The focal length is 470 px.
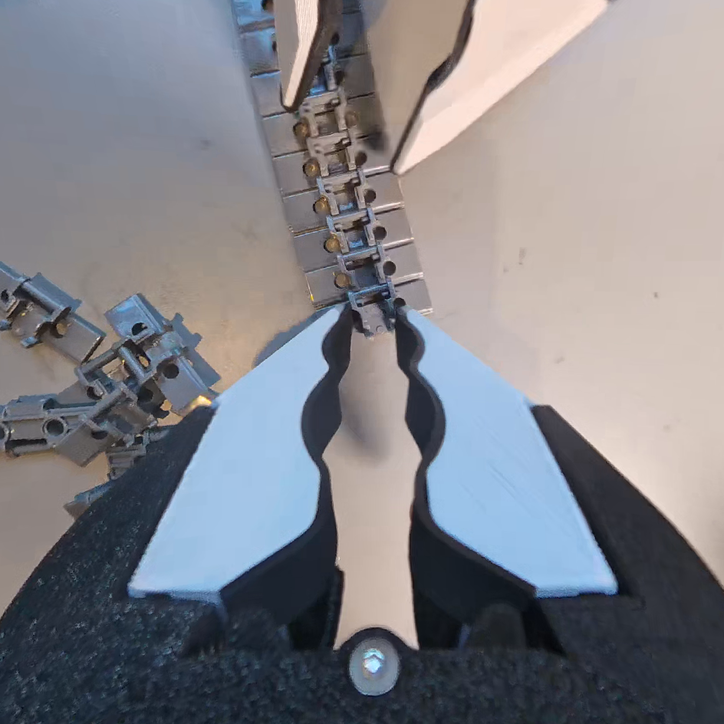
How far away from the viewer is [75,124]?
14.5 centimetres

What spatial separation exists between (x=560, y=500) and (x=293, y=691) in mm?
47

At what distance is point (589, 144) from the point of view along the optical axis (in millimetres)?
160

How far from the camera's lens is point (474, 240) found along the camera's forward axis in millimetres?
160

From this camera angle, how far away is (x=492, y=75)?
11.0 cm

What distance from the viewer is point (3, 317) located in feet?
0.484

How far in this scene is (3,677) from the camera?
5.6 cm

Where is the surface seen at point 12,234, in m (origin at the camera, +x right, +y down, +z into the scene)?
(-0.105, -0.039, 0.147)

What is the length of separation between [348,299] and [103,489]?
0.094 meters

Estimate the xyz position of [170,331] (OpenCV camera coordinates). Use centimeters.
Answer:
(-5.9, -1.0, 15.1)

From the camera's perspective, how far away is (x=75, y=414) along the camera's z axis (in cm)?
14.8

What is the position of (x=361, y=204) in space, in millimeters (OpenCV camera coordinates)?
(1, -50, 150)

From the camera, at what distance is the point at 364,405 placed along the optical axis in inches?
6.43

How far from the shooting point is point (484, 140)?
157 millimetres
